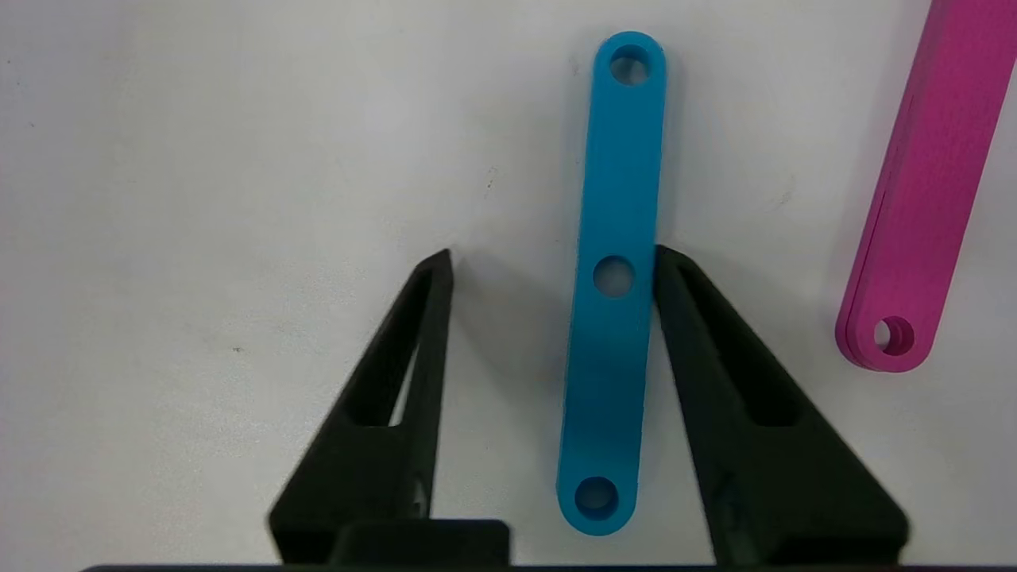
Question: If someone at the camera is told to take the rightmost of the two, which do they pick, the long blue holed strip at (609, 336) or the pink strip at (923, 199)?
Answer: The pink strip.

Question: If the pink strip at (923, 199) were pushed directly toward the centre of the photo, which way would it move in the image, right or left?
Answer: Left.

